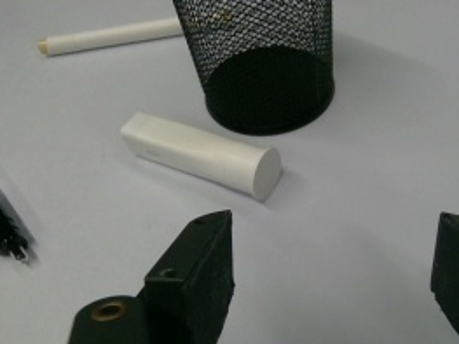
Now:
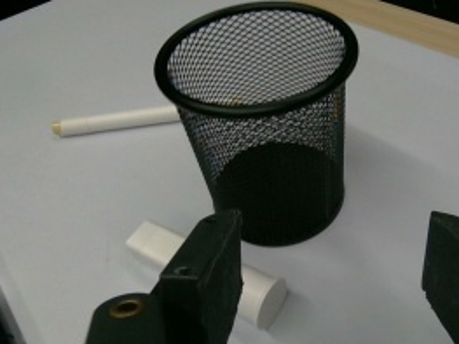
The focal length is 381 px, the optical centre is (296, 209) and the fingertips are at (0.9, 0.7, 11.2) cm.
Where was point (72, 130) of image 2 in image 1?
[59, 48]
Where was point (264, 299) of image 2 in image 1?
[257, 168]
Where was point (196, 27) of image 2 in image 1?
out of view
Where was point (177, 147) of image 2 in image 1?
[168, 59]
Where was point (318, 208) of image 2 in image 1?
[309, 100]
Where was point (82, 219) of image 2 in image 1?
[75, 123]
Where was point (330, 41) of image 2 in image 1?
out of view
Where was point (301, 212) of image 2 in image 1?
[292, 105]
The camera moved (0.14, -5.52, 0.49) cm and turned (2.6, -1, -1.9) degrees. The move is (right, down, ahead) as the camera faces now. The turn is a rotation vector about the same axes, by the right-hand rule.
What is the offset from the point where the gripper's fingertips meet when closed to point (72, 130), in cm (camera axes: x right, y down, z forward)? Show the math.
Same point in image 1: (59, 48)
Lens distortion: small
Corrected for the turn = (59, 48) rotated by (-2.6, 1, 1.9) degrees = (77, 62)
Parallax in y = 62 - 130 = -68 px
Pixels from centre = 62 - 209 = -147 px
Depth = (focal length * move down - pixels from centre * move ahead) / parallax = (381 * (-5.52) - (-147) * 0.49) / (-68) = (-2103.12 - (-72.03)) / (-68) = -2031.09 / (-68) = 29.9 cm
Right of the camera ~ -17.7 cm
Down from the camera ~ -6.3 cm
From the fingertips = (right, down, depth) - fingertips = (-17.7, -6.3, 29.9) - (0.9, 0.7, 11.2) = (-18.6, -7.0, 18.7) cm
Between the fingers? no
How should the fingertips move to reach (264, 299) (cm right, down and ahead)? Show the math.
Same point in image 1: (257, 168)
Lens distortion: small
Corrected for the turn = (257, 168) rotated by (-2.6, 1, 1.9) degrees = (265, 184)
Parallax in y = 184 - 299 = -115 px
Pixels from centre = 184 - 209 = -25 px
Depth = (focal length * move down - pixels from centre * move ahead) / parallax = (381 * (-5.52) - (-25) * 0.49) / (-115) = (-2103.12 - (-12.25)) / (-115) = -2090.87 / (-115) = 18.2 cm
Right of the camera = (x - centre x) * depth / focal length = (264 - 296) * 18.2 / 381 = -1.5 cm
Down from the camera = (y - centre y) * depth / focal length = (299 - 209) * 18.2 / 381 = 4.3 cm
From the fingertips = (right, down, depth) - fingertips = (-1.5, 4.3, 18.2) - (0.9, 0.7, 11.2) = (-2.4, 3.6, 7.0) cm
Between the fingers? no
